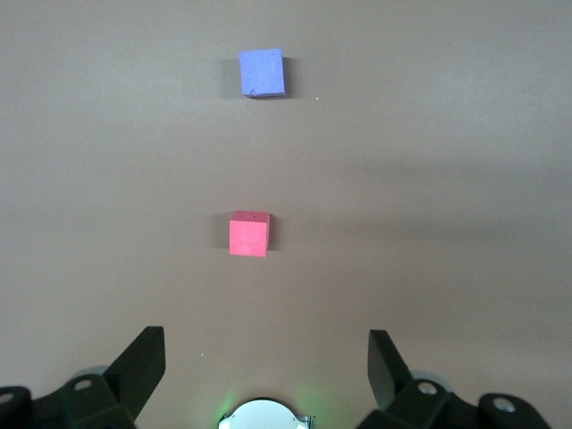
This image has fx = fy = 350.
The estimated depth of the spot at pixel (15, 230) from the camera is 25 in.
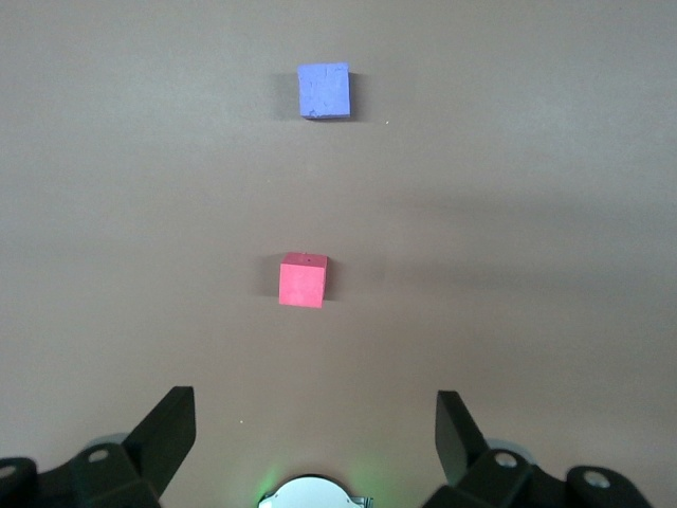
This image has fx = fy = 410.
The estimated depth of the spot at pixel (547, 442) from the camera is 27 in.
